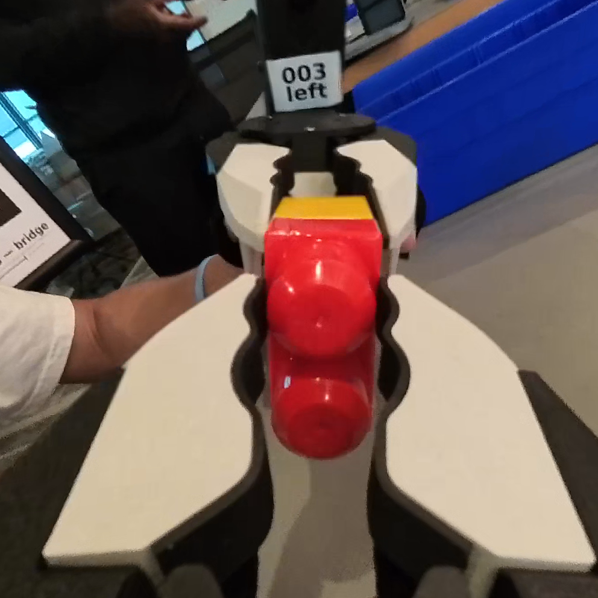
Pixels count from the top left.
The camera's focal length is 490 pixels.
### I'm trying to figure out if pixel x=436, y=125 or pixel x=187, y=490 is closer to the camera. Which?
Of pixel x=187, y=490 and pixel x=436, y=125, the one nearer the lens is pixel x=187, y=490.

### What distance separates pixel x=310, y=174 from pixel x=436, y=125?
A straight line from pixel x=310, y=174 to pixel x=436, y=125 would be 6.5 inches long.

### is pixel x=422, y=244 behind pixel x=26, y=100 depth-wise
No

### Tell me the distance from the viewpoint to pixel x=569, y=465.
By my estimate, pixel x=569, y=465 is 2.8 inches from the camera.

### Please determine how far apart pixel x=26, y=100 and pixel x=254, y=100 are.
Measured point to point, pixel x=26, y=100 and pixel x=254, y=100 are 135.3 inches apart.

